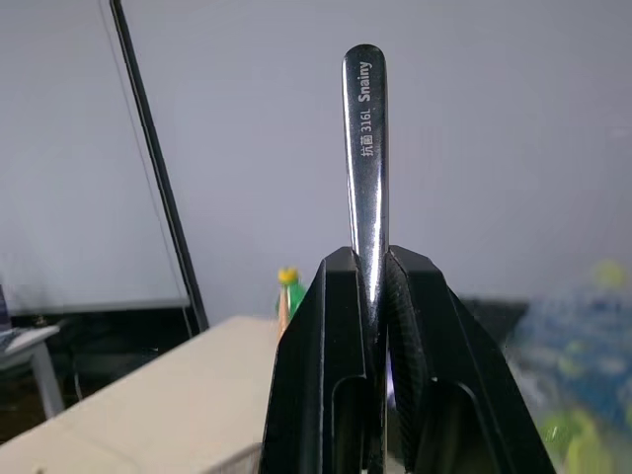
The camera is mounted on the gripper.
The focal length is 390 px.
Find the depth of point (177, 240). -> 1113 millimetres
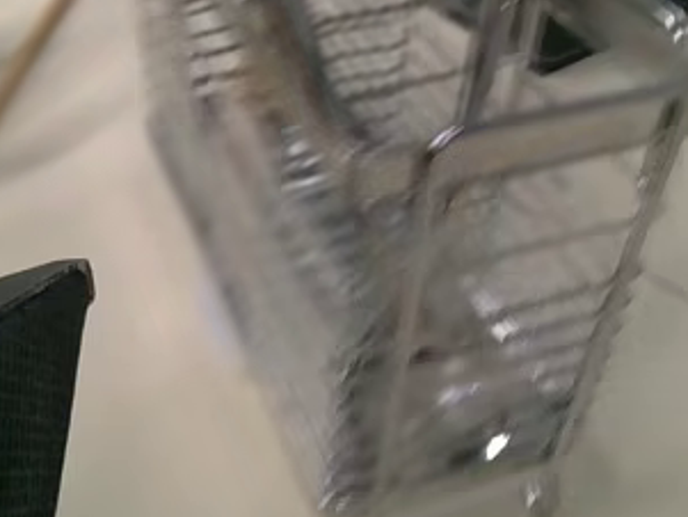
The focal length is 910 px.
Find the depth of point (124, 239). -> 360 millimetres
